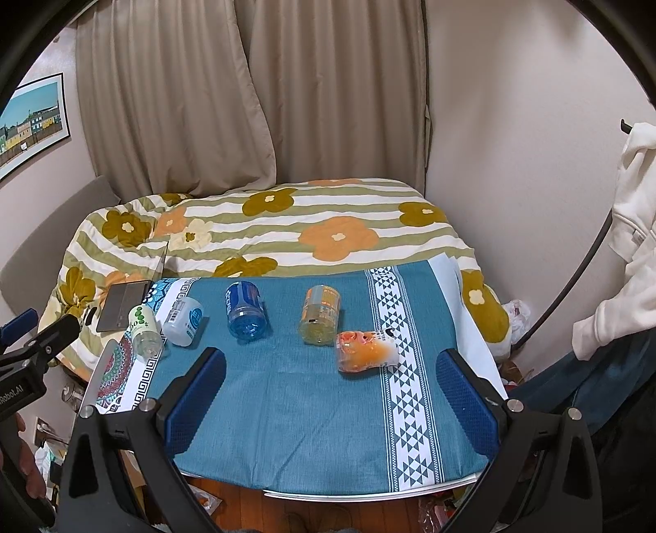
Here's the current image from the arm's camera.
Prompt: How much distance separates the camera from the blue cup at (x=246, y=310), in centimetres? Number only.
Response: 37

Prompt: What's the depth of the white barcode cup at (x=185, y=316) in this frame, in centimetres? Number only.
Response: 38

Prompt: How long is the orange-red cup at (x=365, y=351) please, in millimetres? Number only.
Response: 82

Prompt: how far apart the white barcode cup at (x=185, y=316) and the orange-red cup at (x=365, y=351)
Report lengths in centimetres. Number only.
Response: 30

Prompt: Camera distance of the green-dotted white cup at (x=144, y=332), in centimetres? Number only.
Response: 34

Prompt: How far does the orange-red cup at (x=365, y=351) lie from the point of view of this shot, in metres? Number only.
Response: 0.32

